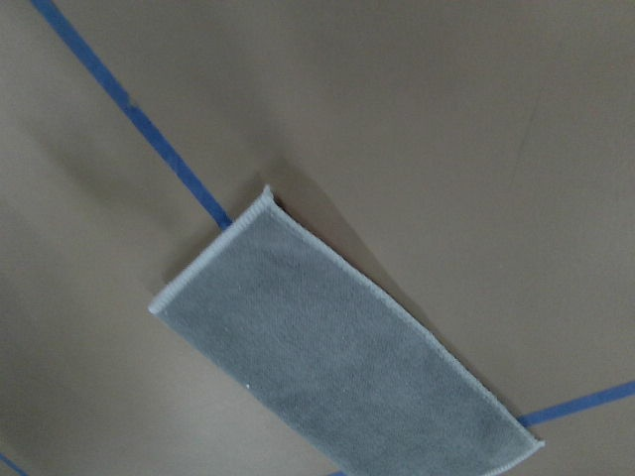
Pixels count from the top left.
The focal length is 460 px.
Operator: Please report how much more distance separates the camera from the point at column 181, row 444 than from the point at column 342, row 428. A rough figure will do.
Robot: 6 centimetres
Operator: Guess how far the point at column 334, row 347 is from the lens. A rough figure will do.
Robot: 31 centimetres
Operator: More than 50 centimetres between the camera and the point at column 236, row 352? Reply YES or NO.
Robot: NO
